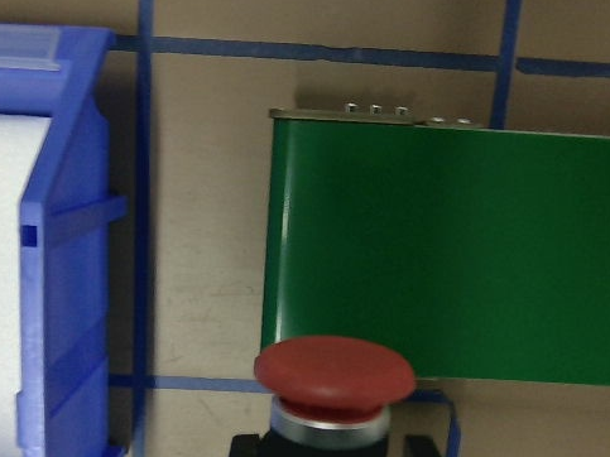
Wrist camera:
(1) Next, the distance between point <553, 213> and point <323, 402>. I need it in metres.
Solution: 0.258 metres.
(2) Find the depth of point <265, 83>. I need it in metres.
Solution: 0.394 metres.
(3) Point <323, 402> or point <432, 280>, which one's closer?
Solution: Point <323, 402>.
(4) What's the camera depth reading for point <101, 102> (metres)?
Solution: 0.398 metres.
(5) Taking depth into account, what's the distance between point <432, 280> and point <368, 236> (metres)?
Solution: 0.049 metres.
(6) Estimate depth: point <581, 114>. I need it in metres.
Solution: 0.399 metres.
